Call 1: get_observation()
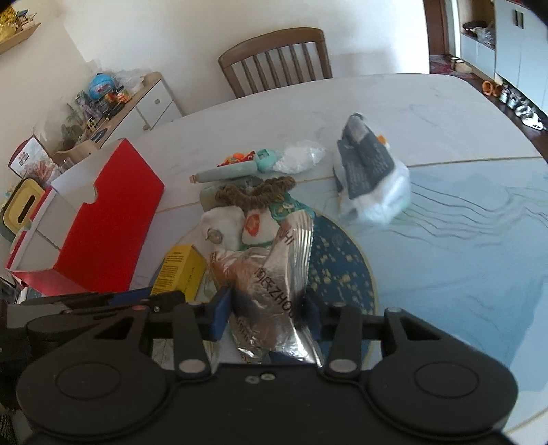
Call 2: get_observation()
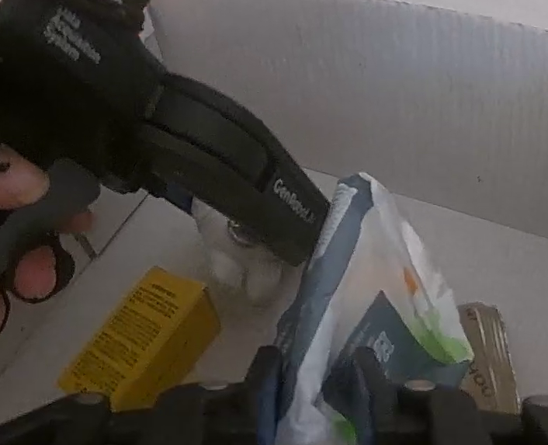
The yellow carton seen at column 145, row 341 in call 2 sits 23.1 cm from the camera.
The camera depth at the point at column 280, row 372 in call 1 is 5.6 cm.
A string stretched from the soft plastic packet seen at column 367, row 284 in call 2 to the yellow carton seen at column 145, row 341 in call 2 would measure 13.2 cm.
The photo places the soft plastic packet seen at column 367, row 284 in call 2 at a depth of 12.9 cm.
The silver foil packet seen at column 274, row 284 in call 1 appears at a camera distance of 12.5 cm.
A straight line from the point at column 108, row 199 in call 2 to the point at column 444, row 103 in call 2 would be 18.3 cm long.
